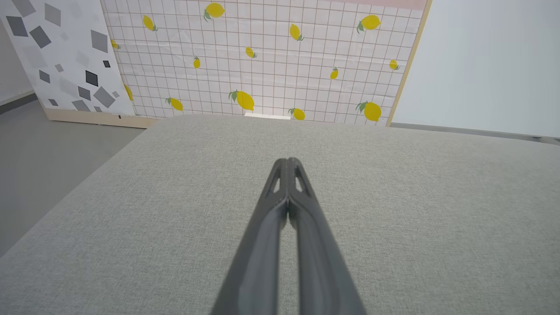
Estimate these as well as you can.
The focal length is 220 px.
Input: Distance, the point at (x=403, y=248) to the point at (x=331, y=44)?
1. 0.408 m 2. 0.804 m
Output: 2
Input: What distance is the point at (x=469, y=96) from the camera at?
1. 2.530 m 2. 1.050 m 3. 1.630 m 4. 0.677 m
Output: 2
Input: The point at (x=403, y=248) — depth?
1. 0.227 m 2. 0.112 m
Output: 1
Input: What distance separates the point at (x=138, y=264) from the camera?
1. 0.206 m 2. 0.098 m
Output: 1
Input: Camera-to-point at (x=82, y=168) range?
1. 0.423 m 2. 0.846 m
Output: 2
Input: How long would a straight line from the point at (x=469, y=96) to the point at (x=138, y=264) be?
1. 1.444 m 2. 0.202 m 3. 0.749 m 4. 0.389 m
Output: 1
Input: Compute the depth of the point at (x=262, y=26) in camera coordinates.
1. 0.813 m 2. 0.384 m
Output: 1
Input: What's the as-the-crow-flies distance from the point at (x=82, y=168) to the point at (x=262, y=26)?
1. 0.931 m 2. 0.611 m
Output: 1
